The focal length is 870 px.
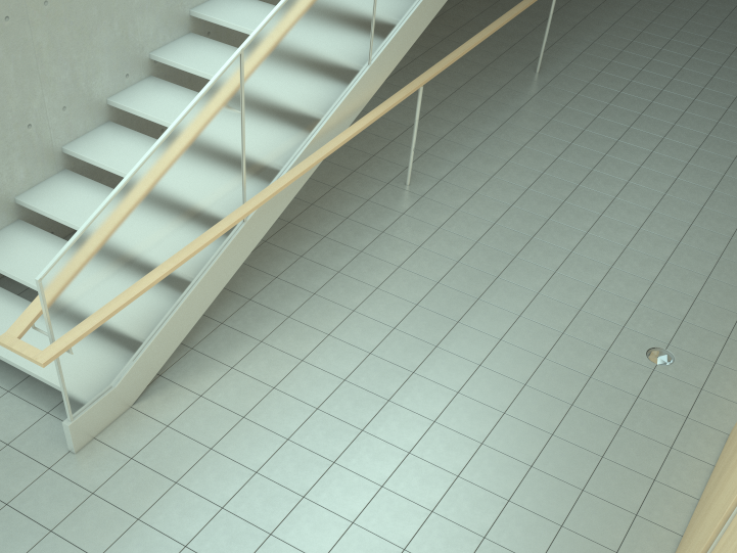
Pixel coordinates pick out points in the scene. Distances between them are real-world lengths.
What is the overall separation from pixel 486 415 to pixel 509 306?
1.16 meters

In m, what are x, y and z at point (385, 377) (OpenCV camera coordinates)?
(0.11, 0.64, 5.58)

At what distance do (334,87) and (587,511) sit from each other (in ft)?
10.5

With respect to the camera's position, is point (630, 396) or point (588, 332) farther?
point (588, 332)

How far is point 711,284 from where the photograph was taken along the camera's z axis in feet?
22.1

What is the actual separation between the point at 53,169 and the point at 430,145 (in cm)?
331

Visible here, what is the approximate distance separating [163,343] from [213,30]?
3103 mm

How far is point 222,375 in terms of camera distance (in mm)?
5459

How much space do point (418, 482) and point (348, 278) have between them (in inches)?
77.9

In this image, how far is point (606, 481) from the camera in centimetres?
500

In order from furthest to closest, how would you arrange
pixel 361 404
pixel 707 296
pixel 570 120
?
pixel 570 120 → pixel 707 296 → pixel 361 404

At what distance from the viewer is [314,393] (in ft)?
17.7

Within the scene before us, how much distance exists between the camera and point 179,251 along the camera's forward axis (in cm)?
500

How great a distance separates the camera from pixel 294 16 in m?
5.47

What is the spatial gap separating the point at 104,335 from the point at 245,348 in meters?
1.14

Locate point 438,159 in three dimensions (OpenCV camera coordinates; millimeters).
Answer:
(584, -945, 7931)

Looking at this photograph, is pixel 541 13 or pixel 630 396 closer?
pixel 630 396

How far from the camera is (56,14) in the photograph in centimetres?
593

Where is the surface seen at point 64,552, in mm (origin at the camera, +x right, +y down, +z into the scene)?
(-1572, 1393, 4238)

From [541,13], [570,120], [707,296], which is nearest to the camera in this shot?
[707,296]

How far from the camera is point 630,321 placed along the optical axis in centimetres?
629

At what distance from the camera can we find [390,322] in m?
6.05

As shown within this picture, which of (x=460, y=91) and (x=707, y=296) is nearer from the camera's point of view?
(x=707, y=296)
